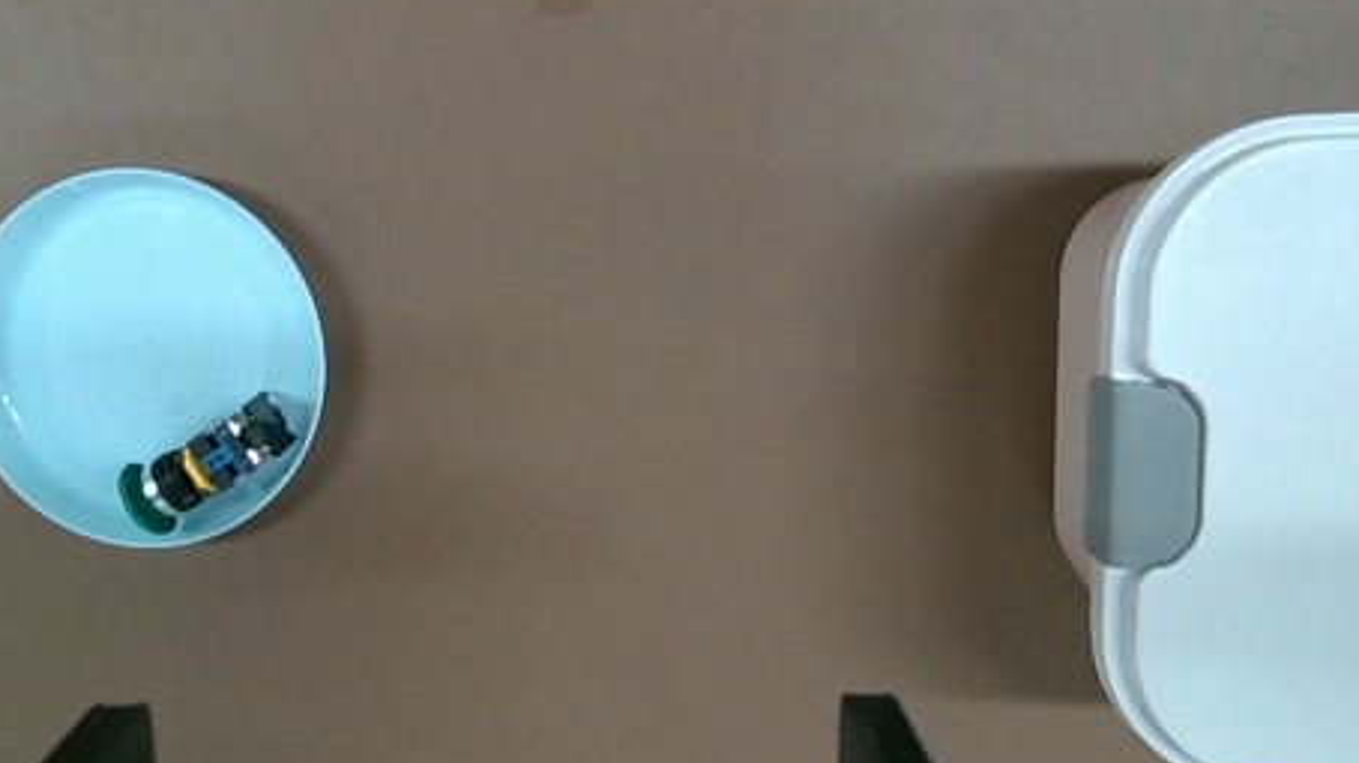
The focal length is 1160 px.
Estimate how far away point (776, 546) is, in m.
0.556
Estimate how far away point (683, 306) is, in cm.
54.7
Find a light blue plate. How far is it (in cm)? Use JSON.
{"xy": [76, 333], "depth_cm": 57.2}
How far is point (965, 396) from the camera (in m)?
0.541
